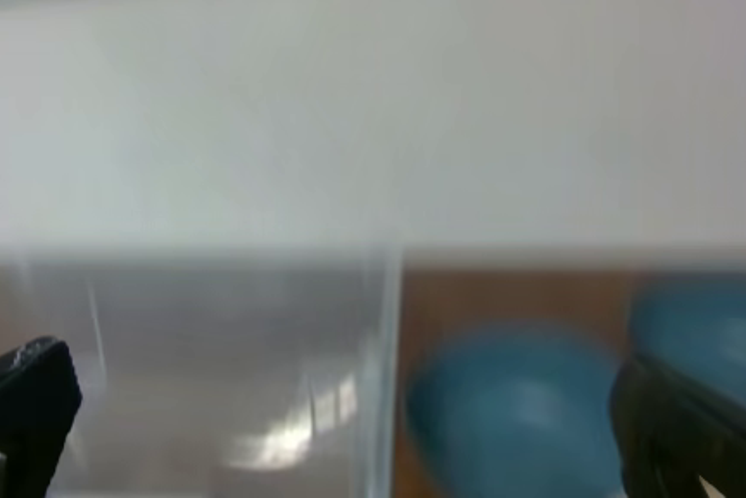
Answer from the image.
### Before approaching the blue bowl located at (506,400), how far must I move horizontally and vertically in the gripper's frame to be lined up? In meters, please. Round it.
0.14 right, then 0.28 down

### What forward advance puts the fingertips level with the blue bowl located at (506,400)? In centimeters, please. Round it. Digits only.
27

